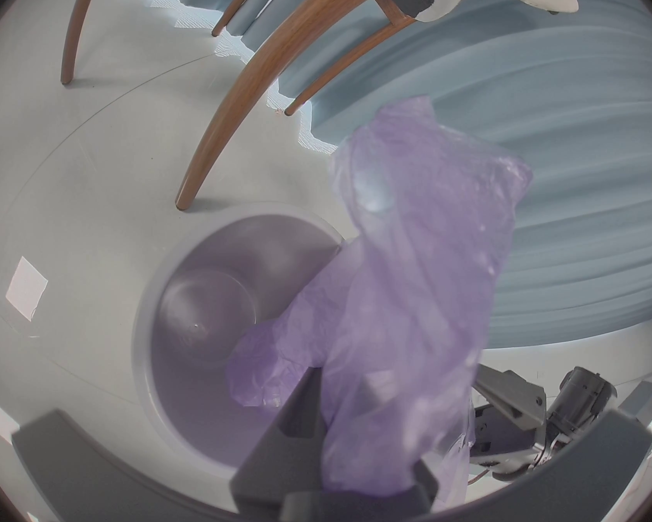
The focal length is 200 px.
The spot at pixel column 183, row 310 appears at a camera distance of 28.1 centimeters.
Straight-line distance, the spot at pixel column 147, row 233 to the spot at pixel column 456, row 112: 73.7 centimeters.
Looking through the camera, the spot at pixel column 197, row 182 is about 23.3 centimeters away.
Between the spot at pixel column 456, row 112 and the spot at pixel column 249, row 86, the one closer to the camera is the spot at pixel column 249, row 86.
